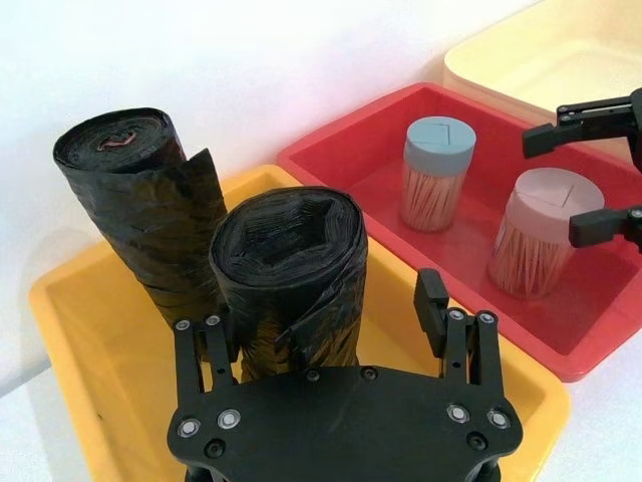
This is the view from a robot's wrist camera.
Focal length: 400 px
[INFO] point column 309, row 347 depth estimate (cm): 13.6
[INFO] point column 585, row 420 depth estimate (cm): 23.0
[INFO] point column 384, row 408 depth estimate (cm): 10.7
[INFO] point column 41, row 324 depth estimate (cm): 21.1
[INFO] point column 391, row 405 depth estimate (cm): 10.7
